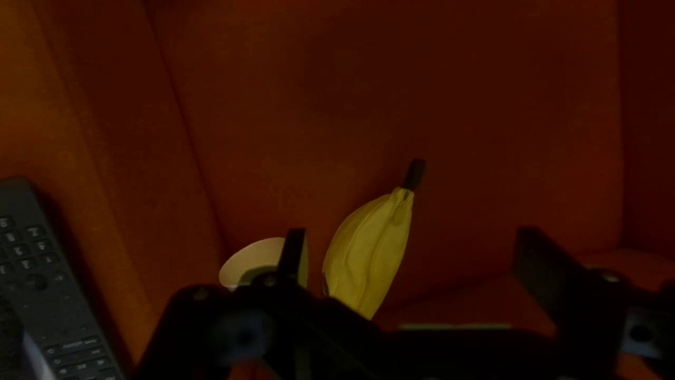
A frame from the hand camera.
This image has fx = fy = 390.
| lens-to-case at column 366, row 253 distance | 44 centimetres |
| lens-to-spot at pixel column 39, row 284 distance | 24 centimetres |
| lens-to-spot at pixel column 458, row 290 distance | 54 centimetres |
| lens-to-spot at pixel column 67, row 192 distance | 25 centimetres |
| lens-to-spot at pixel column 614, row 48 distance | 49 centimetres |
